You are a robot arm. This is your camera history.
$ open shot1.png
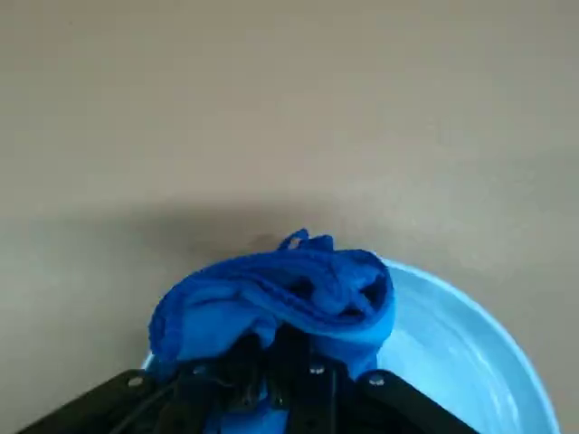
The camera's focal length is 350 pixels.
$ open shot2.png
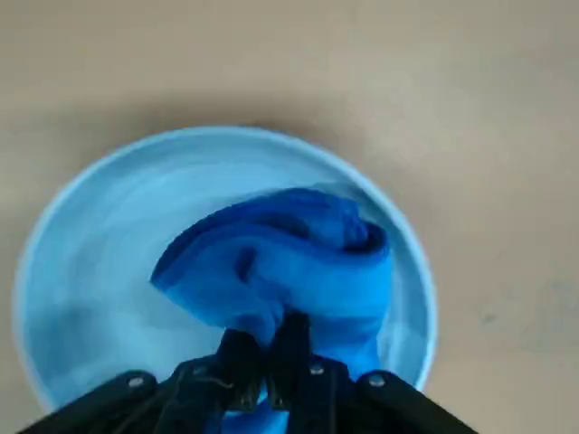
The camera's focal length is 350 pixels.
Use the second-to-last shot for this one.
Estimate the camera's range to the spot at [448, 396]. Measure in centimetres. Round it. 17
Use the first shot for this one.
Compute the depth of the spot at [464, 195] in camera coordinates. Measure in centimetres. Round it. 18
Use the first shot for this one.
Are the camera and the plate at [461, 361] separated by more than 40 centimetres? No.
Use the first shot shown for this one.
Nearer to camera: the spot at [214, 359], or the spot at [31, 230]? spot at [214, 359]
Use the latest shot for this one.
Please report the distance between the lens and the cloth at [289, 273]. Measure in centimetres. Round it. 14
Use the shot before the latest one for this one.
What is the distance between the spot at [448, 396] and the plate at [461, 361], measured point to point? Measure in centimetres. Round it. 2
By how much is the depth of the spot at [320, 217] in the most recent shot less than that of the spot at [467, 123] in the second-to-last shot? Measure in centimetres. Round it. 3
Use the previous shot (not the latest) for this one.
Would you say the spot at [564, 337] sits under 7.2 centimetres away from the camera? No.
